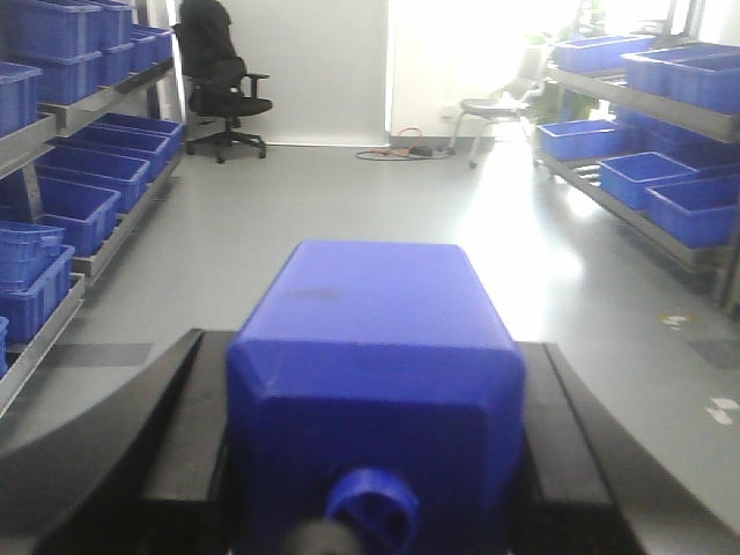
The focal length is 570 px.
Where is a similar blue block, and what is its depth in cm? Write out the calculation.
Pixel: (376, 363)
Endpoints: (228, 395), (522, 399)
Size in the image = √((522 − 228)² + (399 − 395)²) = 294 px
True size ≈ 4.1 cm
Distance = focal length × true size / size in the image = 570 × 4.1 / 294 = 7.9 cm
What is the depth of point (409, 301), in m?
0.09
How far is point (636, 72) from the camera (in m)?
2.70
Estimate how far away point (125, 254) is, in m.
2.58
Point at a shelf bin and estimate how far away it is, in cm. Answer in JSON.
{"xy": [712, 211], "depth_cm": 225.5}
